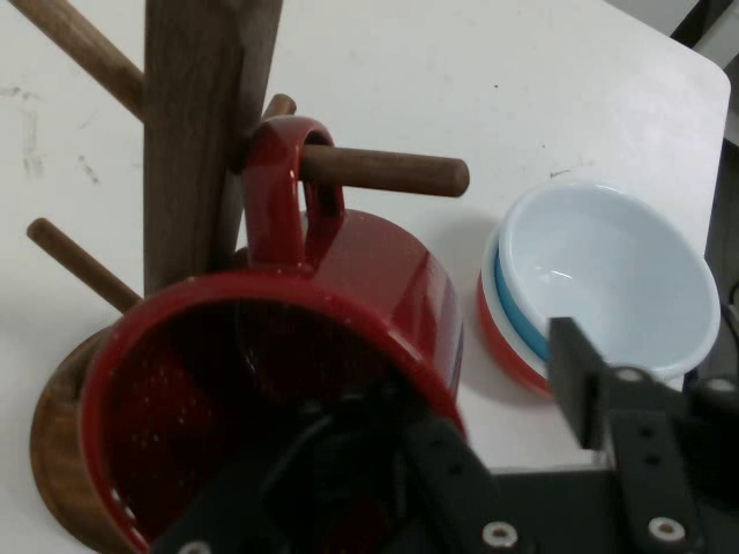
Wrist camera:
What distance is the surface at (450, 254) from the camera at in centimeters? about 52.8cm
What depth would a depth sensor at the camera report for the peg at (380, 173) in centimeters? about 17.1cm
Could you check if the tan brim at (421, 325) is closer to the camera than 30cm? can't see any tan brim
